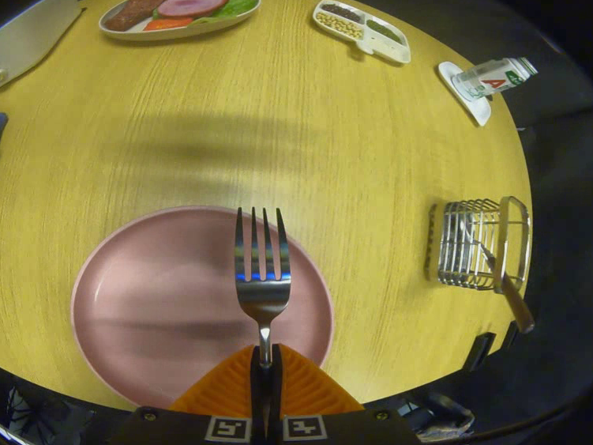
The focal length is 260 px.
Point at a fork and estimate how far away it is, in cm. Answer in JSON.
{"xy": [260, 288], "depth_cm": 12.8}
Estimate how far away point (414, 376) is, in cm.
27.5
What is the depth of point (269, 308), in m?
0.129
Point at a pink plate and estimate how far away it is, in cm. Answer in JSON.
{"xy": [163, 323], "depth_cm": 19.0}
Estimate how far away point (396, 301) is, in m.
0.252
